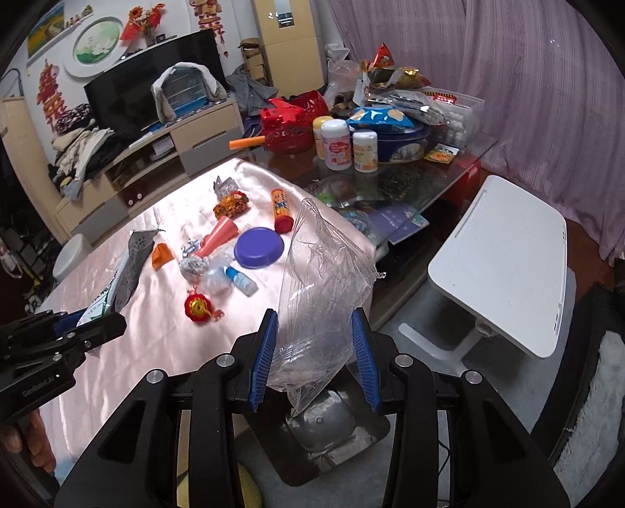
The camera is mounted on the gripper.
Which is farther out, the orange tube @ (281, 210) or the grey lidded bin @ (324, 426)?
the grey lidded bin
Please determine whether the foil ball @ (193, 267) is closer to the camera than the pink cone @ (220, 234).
yes
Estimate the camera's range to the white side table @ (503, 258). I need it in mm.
413 mm
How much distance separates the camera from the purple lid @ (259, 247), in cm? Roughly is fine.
34 cm
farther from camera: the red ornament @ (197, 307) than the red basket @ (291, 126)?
no
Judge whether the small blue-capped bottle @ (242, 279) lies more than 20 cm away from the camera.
yes
